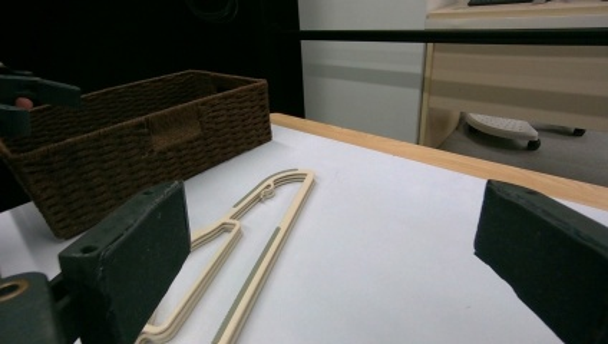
How far would I have to move to get from the spot at (222, 323) to the spot at (504, 115) in a straight line?
A) 257.2cm
B) 143.6cm
C) 44.7cm
D) 80.2cm
B) 143.6cm
Report the point-to-point distance between the spot at (314, 303) and the spot at (290, 126).
A) 23.3cm
B) 47.8cm
B) 47.8cm
How far does the spot at (314, 303) lie from the point of view of this shot?
A) 28.9cm
B) 92.5cm
C) 51.7cm
A) 28.9cm
Work out how far the spot at (522, 224) is from the camera's viewpoint.
A) 19.2cm
B) 30.0cm
C) 12.2cm
D) 7.8cm
D) 7.8cm
Which of the two, the spot at (222, 323) or the spot at (504, 115), is further from the camera?
A) the spot at (504, 115)
B) the spot at (222, 323)
A) the spot at (504, 115)
